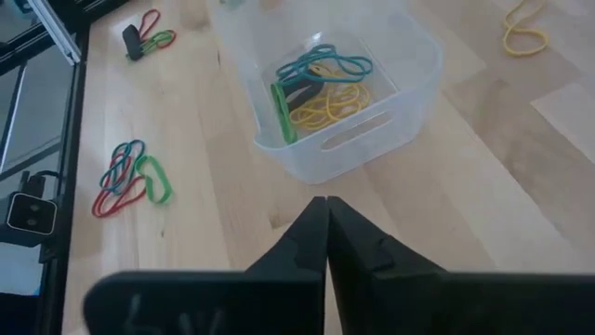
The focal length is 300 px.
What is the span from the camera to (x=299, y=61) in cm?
32.3

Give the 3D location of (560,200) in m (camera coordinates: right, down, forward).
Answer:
(0.181, 0.023, 0.205)

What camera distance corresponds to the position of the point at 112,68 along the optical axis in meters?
0.479

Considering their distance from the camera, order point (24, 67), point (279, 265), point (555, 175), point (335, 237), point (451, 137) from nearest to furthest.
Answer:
point (279, 265) < point (335, 237) < point (555, 175) < point (451, 137) < point (24, 67)

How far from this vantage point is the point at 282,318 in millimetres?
35

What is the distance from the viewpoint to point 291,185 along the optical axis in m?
0.278

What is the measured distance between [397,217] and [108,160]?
1.146ft

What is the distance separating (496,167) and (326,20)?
23.9cm

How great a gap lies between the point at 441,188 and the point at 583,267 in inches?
3.64

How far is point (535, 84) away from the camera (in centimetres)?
24.7

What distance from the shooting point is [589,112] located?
0.224m

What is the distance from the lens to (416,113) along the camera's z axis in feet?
0.754

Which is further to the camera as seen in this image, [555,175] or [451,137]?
[451,137]

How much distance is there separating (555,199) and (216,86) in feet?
1.140

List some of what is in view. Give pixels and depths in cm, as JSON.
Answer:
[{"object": "bin", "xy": [373, 140], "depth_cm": 23.6}]

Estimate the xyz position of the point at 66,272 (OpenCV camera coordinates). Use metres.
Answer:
(-0.246, 0.114, 0.324)

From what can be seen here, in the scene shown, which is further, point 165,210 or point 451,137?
point 165,210

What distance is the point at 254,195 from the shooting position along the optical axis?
28.6 centimetres
